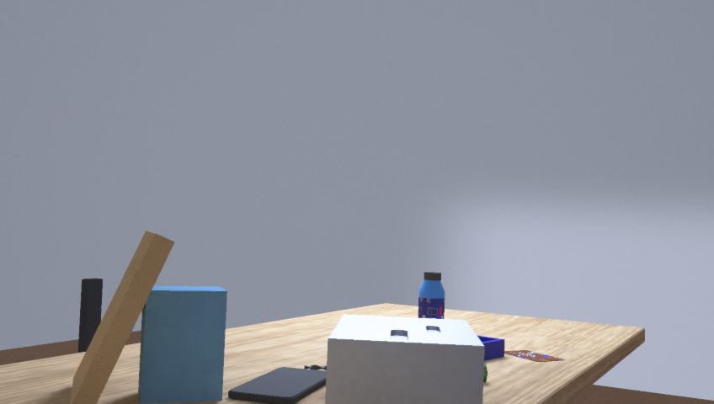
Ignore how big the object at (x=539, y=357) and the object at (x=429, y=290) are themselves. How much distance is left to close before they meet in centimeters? 17 cm
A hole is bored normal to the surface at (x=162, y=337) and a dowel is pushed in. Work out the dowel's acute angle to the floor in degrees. 0 deg
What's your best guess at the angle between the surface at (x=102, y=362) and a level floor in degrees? 90 deg
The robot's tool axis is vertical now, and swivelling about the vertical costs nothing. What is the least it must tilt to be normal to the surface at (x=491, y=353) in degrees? 90 deg
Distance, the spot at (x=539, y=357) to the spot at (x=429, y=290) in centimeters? 25 cm
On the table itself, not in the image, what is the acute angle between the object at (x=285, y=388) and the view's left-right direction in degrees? 74 deg
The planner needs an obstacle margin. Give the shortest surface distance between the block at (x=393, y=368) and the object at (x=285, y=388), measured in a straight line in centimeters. 1 cm
